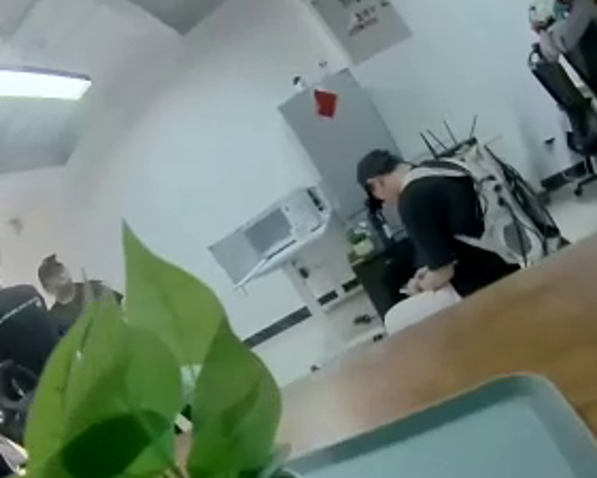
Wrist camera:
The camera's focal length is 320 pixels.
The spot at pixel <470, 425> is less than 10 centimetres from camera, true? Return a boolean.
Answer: False
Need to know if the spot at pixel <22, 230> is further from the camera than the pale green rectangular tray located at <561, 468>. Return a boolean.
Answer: True
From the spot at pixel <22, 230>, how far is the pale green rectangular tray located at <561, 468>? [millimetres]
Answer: 4673 millimetres.
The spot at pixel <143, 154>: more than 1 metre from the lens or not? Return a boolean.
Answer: True
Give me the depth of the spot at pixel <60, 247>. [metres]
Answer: 3.235 metres.
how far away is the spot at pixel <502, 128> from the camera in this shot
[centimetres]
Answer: 228.9 centimetres.
